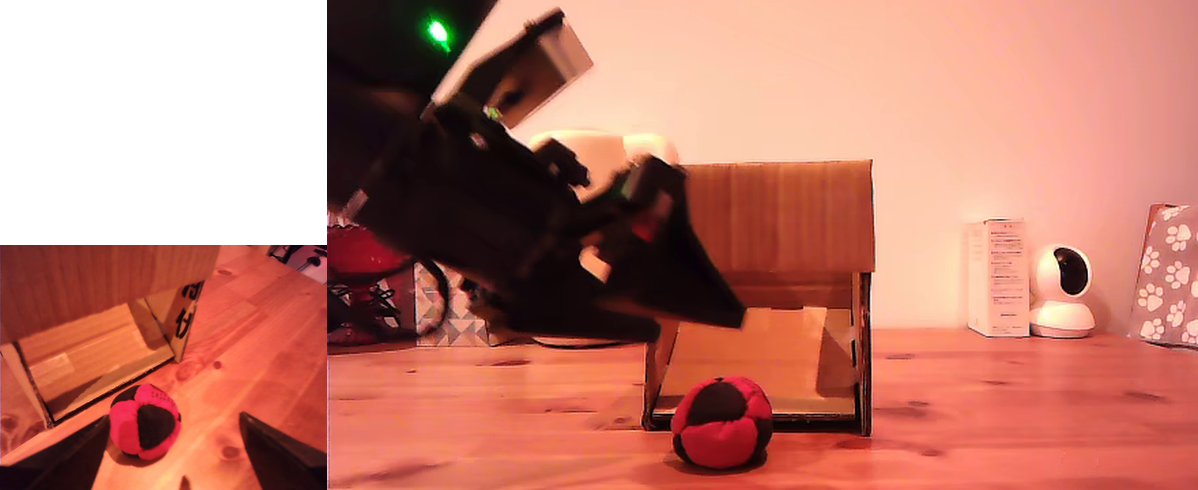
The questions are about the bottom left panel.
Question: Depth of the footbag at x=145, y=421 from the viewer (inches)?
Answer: 7

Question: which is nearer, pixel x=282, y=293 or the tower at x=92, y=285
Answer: tower at x=92, y=285

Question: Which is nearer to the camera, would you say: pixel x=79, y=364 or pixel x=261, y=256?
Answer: pixel x=79, y=364

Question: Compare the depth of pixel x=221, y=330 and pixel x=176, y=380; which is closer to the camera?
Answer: pixel x=176, y=380

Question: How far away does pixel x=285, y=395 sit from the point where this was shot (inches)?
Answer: 10

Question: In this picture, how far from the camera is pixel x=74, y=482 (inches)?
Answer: 4

